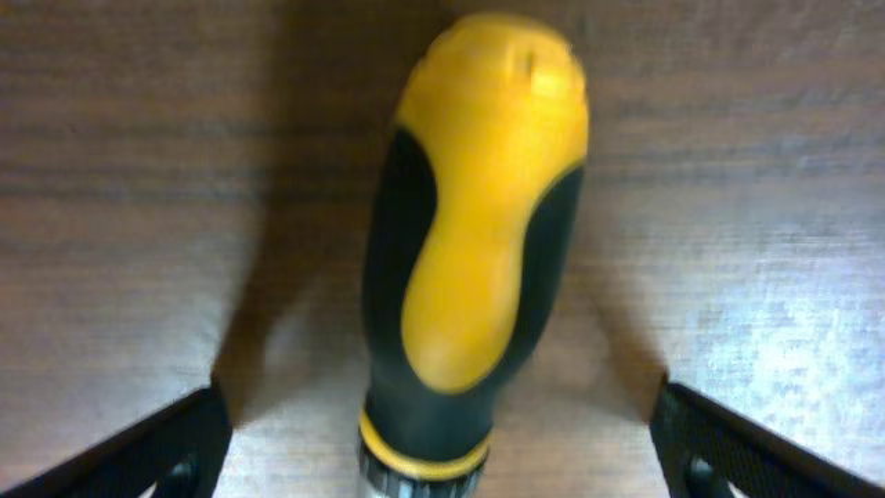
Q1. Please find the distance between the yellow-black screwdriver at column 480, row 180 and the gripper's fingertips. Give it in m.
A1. 0.061 m.

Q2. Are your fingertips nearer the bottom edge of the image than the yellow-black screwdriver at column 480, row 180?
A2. Yes.

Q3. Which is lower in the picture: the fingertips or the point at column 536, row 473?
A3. The point at column 536, row 473.

